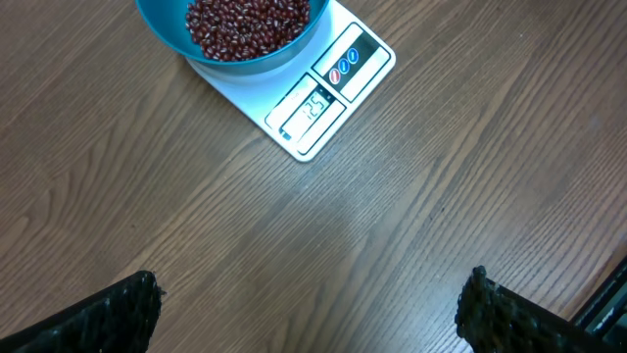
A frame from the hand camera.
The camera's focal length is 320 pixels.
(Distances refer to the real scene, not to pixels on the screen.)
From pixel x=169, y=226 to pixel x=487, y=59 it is 38.5 centimetres.
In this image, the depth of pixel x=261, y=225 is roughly 33.2 centimetres.
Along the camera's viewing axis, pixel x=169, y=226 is 33.5 centimetres out.
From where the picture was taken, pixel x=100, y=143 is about 34.6 centimetres away.
